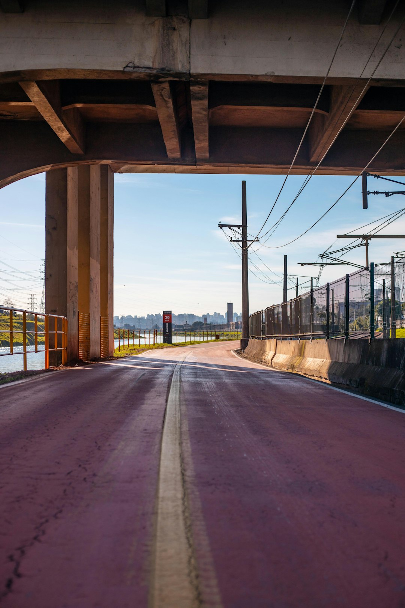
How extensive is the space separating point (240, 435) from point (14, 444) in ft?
7.34

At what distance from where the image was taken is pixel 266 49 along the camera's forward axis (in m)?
9.51

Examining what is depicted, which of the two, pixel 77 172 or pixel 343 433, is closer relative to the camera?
pixel 343 433

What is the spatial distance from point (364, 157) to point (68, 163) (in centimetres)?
781

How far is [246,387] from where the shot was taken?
10.8m

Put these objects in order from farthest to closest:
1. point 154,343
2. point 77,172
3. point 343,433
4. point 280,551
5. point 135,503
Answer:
1. point 154,343
2. point 77,172
3. point 343,433
4. point 135,503
5. point 280,551

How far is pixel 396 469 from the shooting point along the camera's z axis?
4.20 m

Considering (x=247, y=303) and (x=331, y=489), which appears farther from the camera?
(x=247, y=303)

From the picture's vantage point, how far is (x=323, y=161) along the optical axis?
44.7 feet

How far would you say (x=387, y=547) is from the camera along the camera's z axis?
8.71 feet

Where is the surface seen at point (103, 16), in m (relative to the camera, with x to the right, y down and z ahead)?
(-1.80, -5.21, 9.38)

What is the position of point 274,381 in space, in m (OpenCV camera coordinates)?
(1.73, 1.86, 12.42)

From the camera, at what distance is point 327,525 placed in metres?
2.93

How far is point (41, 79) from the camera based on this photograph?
9586mm

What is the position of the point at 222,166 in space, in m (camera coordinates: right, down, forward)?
(0.56, -3.74, 14.03)

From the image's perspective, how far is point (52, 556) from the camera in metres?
2.48

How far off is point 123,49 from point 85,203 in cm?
1298

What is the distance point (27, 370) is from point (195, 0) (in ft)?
32.9

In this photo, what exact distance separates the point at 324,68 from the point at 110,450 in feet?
26.6

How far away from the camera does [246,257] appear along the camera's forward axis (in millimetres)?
40938

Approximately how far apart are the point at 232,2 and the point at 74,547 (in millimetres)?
9735

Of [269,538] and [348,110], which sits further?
[348,110]

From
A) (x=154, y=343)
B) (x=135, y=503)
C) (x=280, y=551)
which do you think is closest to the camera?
(x=280, y=551)
